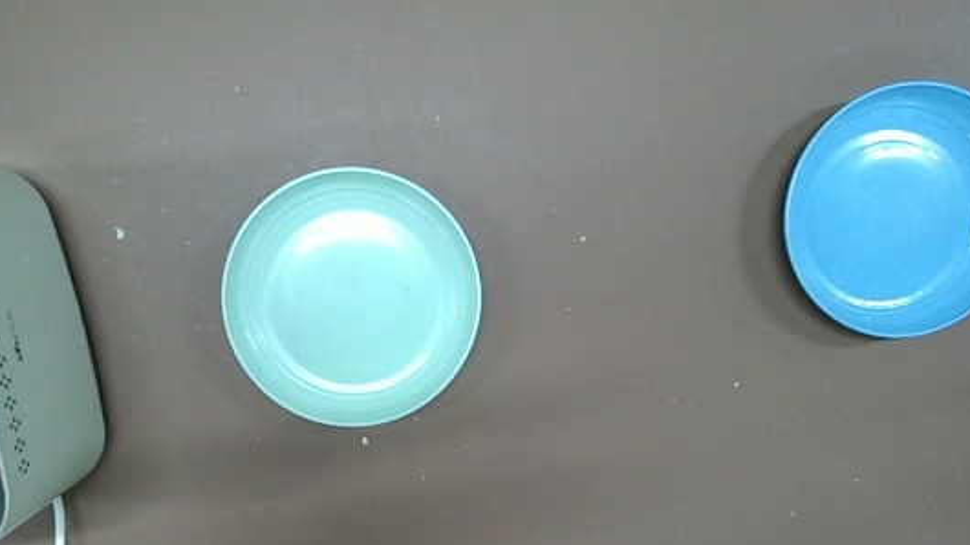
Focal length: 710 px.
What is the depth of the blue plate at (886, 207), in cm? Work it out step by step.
Actual span: about 19.6 cm
Opposite edges: (882, 86), (882, 337)
Apparent span = 337 - 86 = 251 px
Depth = focal length * actual span / apparent span = 710 * 19.6 / 251 = 55.4 cm
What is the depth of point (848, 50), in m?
0.556
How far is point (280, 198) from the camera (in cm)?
53.4
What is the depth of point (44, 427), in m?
0.460
